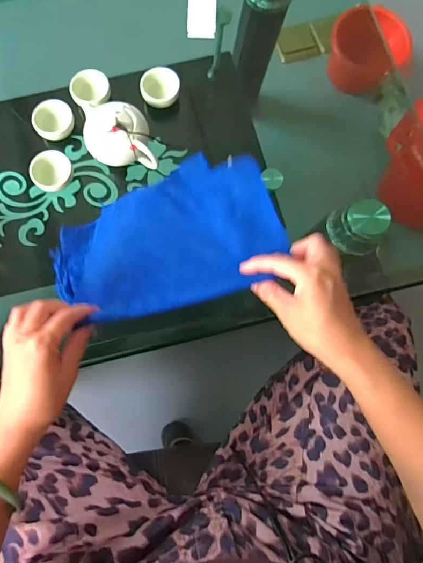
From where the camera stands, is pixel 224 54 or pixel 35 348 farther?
pixel 224 54

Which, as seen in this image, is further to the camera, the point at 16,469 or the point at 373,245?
the point at 373,245

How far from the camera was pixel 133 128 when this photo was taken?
518mm

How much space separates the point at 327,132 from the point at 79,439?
3.292 feet

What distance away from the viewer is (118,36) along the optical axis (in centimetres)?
72.5

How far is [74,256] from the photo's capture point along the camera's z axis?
1.590 ft

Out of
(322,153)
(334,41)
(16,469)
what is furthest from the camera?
(322,153)

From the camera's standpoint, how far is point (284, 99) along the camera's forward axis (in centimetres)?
110.6

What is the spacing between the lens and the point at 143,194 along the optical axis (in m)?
0.491

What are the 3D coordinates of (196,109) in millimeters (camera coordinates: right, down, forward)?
(-34, -367, 802)

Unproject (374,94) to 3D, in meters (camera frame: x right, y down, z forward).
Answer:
(0.427, -0.496, 1.037)

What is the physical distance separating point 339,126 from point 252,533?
40.46 inches

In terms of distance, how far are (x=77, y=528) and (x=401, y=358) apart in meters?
0.419

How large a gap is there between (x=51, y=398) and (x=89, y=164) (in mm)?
502

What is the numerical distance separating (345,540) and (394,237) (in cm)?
66.6

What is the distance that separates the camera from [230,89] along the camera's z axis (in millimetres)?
768

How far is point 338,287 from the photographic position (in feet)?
1.225

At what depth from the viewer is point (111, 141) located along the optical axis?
20.25 inches

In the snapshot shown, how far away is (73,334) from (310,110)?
0.991m

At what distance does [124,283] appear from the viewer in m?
0.441

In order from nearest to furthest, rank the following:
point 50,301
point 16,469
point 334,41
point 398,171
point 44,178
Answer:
1. point 16,469
2. point 50,301
3. point 44,178
4. point 398,171
5. point 334,41

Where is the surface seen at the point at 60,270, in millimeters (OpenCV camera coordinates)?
(-188, -15, 471)

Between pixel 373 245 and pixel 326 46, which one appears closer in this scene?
pixel 373 245
